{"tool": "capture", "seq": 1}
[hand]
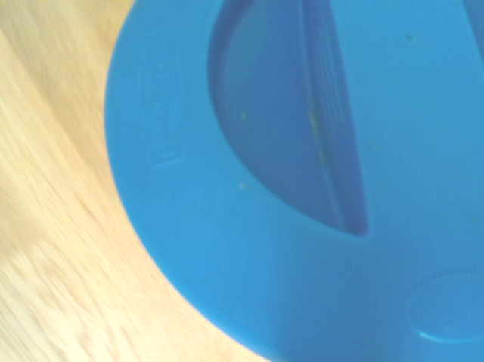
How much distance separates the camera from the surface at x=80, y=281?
15.4 inches from the camera.
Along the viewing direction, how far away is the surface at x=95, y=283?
Somewhere near 15.6 inches.
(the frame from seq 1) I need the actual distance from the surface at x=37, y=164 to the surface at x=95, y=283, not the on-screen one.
4.4 inches or so.
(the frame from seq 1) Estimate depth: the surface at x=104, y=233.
It's roughly 15.4 inches from the lens.
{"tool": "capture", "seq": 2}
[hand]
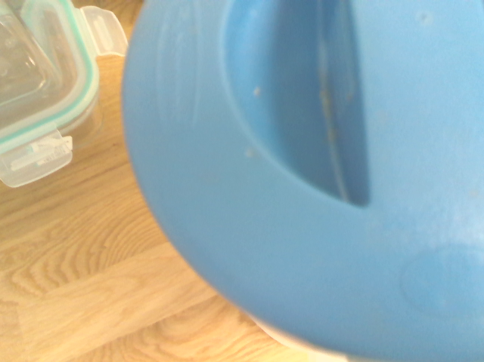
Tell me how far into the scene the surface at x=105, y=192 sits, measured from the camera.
The depth is 13.9 inches.
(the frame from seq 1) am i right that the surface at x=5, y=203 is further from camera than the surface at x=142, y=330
No.
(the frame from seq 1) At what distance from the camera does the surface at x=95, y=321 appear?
That's 15.9 inches.
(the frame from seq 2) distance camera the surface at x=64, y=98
I'd estimate 12.3 inches.
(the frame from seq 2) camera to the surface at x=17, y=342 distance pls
Roughly 12.5 inches from the viewpoint.
